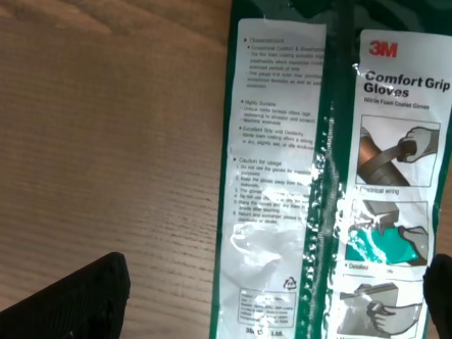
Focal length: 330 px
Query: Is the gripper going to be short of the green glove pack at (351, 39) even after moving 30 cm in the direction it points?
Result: Nope.
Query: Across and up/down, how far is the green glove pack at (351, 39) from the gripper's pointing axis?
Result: 4.3 cm to the right and 5.0 cm up.
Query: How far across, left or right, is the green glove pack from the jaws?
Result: 4.3 cm to the right.
